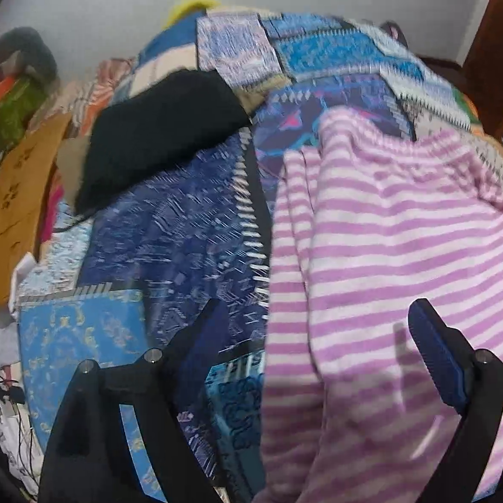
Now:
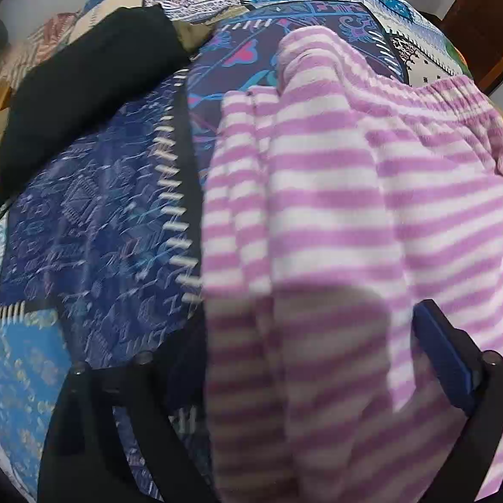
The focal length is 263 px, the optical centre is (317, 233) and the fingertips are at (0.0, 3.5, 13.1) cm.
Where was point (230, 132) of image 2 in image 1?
[290, 176]
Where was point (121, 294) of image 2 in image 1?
[206, 277]
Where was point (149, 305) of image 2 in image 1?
[227, 285]
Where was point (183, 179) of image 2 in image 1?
[256, 206]
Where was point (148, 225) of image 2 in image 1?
[230, 234]
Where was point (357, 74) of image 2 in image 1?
[369, 137]
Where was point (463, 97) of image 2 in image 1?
[447, 146]
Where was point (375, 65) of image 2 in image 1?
[387, 127]
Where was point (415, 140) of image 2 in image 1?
[409, 180]
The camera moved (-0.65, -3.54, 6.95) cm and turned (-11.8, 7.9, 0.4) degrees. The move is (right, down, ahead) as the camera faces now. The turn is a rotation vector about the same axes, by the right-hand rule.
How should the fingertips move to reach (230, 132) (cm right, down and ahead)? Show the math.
Match in image 1: (290, 176)
Lens distortion: too large to triangulate
Depth by eye ≈ 11.3 cm
Right of the camera ≈ -4.1 cm
Down from the camera ≈ -4.8 cm
From the fingertips = (right, down, depth) - fingertips = (-4.1, -4.8, 11.3) - (0.0, 3.5, 13.1) = (-4.1, -8.3, -1.8) cm
Between the fingers? no
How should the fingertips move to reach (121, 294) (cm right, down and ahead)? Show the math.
Match in image 1: (206, 277)
Lens distortion: too large to triangulate
Depth by eye ≈ 11.3 cm
Right of the camera ≈ -10.9 cm
Down from the camera ≈ 3.4 cm
From the fingertips = (right, down, depth) - fingertips = (-10.9, 3.4, 11.3) - (0.0, 3.5, 13.1) = (-10.9, -0.1, -1.8) cm
Between the fingers? no
